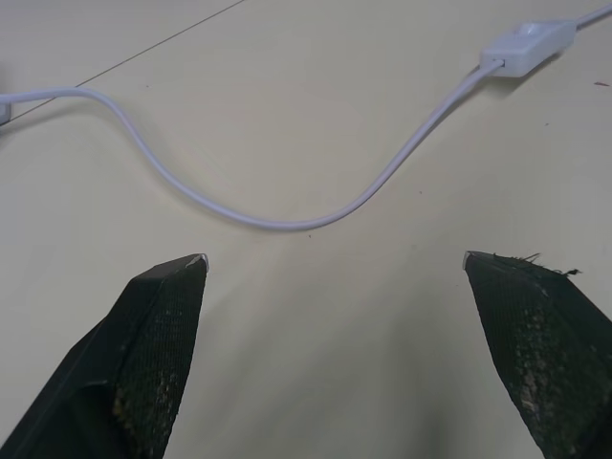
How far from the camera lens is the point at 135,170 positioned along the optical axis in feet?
0.665

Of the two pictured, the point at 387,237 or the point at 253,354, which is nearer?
the point at 253,354

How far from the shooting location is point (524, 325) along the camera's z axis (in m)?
0.075

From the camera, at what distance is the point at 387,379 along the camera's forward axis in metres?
0.126

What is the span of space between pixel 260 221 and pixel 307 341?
61mm

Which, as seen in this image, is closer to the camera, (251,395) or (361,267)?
(251,395)

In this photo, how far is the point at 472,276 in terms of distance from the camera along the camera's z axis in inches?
3.88

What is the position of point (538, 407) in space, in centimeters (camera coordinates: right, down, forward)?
(4.4, 3.4, 7.0)

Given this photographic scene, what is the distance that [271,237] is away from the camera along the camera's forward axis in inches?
6.69

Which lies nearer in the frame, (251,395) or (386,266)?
(251,395)

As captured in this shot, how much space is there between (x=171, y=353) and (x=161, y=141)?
0.534 feet

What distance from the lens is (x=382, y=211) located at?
6.76 inches

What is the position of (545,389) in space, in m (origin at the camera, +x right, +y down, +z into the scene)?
(0.044, 0.029, 0.069)

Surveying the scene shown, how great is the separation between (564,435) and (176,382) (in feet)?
0.240

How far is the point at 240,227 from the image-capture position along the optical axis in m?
0.175

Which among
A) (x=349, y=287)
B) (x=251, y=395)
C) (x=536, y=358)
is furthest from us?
(x=349, y=287)

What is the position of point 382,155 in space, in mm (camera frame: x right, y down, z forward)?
(39, -38, 189)

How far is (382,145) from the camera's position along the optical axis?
193mm

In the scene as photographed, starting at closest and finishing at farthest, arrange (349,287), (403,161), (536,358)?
(536,358)
(349,287)
(403,161)

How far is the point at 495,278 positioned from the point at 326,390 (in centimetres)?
6.9

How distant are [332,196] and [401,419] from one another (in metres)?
0.099

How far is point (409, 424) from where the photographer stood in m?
0.115

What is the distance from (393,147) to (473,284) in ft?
0.358
